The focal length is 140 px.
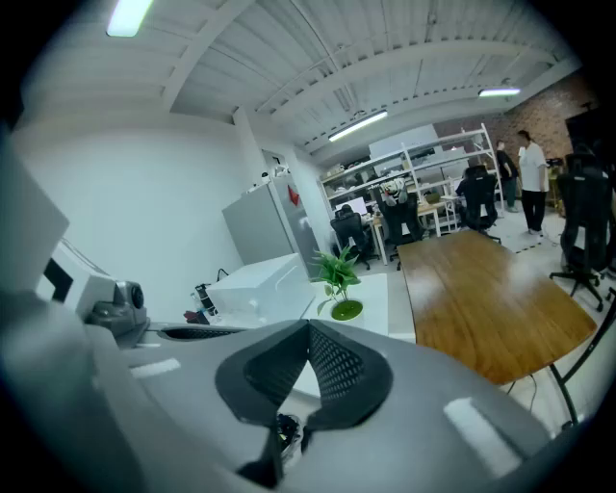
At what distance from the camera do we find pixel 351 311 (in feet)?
1.31

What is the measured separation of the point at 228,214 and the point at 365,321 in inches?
45.32

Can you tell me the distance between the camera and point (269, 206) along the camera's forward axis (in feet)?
3.10

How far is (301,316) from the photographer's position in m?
0.60

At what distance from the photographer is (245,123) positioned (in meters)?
1.35

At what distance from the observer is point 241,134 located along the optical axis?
55.02 inches

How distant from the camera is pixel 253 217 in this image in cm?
100.1

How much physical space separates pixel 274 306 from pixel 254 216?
0.72 metres

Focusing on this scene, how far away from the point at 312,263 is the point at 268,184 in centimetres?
69.2

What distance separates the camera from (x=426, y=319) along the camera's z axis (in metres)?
0.36

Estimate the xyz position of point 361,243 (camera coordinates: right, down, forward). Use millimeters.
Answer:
(877, -53, 2357)

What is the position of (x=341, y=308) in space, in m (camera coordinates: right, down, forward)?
(0.097, 0.189, 0.414)

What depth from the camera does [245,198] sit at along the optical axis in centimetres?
97.8

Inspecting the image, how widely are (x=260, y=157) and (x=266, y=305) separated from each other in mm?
1559

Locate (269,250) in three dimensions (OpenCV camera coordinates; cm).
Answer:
(-29.6, 3.4, 104.9)

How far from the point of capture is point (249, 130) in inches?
53.32

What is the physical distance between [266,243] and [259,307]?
643 mm

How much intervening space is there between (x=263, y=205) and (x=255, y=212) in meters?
0.08
